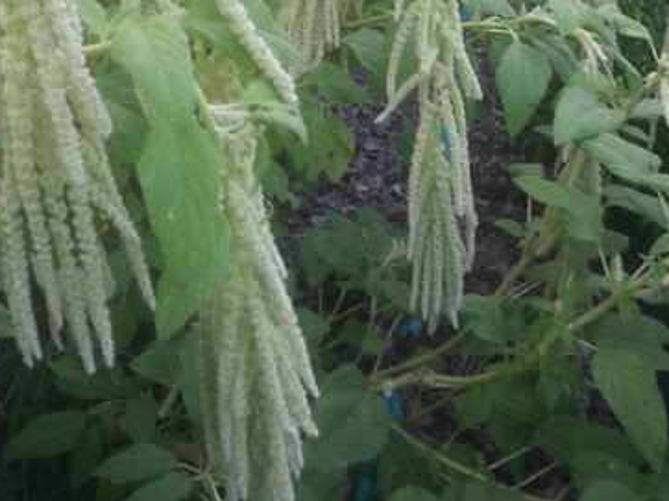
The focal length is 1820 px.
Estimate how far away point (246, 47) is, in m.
1.337
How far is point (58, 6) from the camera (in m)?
1.242
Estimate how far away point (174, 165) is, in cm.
130.3
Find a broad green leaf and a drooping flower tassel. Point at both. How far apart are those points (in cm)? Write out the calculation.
Broad green leaf: pixel (183, 219), depth ≈ 130.0 cm
Drooping flower tassel: pixel (254, 352), depth ≈ 140.0 cm
Gap across the image ≈ 12.4 cm
Depth gap = 140.0 - 130.0 = 10.0 cm
Distance = sqrt(gap across the image^2 + depth gap^2) = sqrt(12.4^2 + 10.0^2) = 15.9 cm
